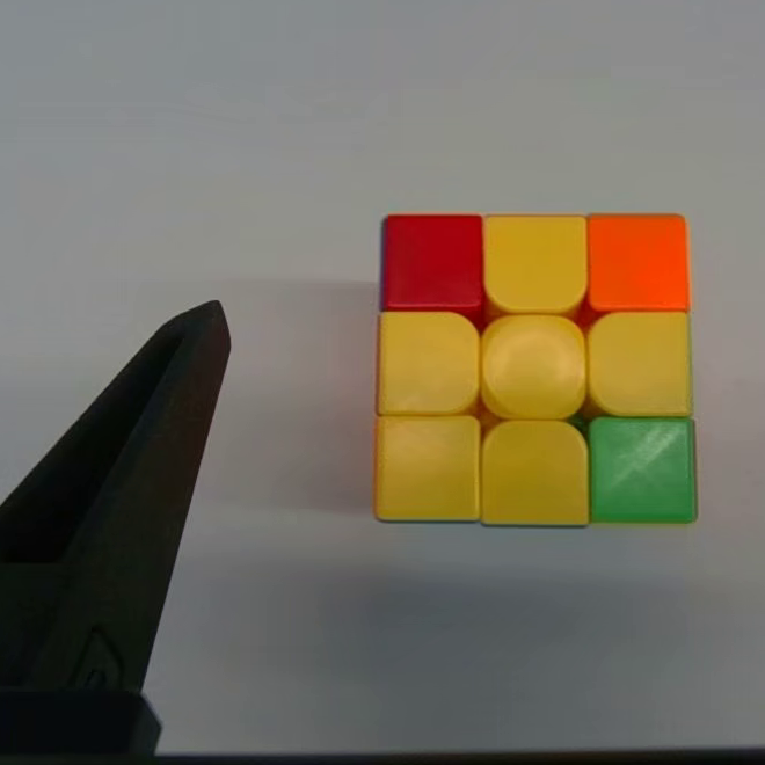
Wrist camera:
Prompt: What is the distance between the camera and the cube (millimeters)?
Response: 138mm

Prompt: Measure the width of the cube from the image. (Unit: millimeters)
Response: 19mm

